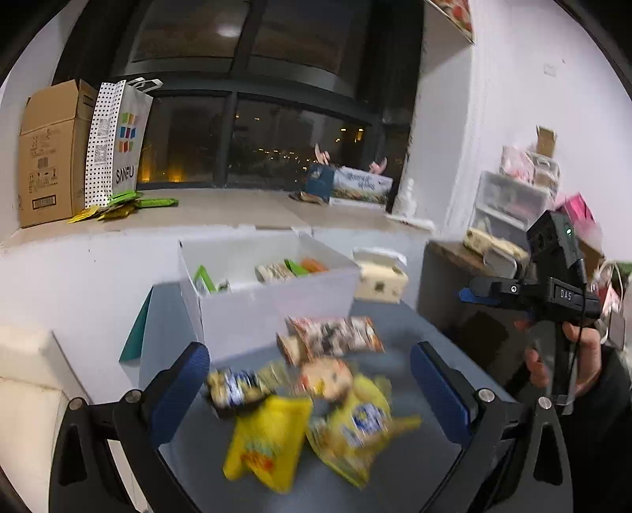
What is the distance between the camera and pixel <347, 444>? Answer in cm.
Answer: Pixel <347, 444> lies at roughly 20.8 cm from the camera.
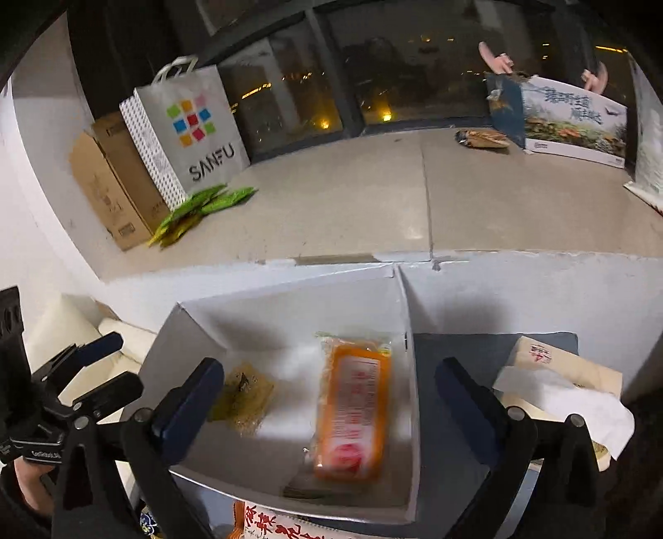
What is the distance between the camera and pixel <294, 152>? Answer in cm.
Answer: Pixel <294, 152> lies at roughly 69.1 cm from the camera.
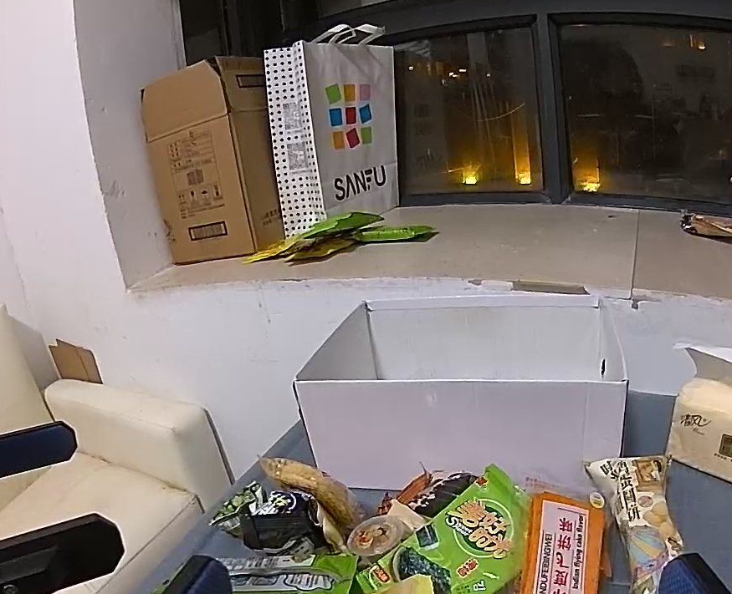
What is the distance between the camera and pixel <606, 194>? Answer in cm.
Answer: Pixel <606, 194> lies at roughly 99.9 cm from the camera.
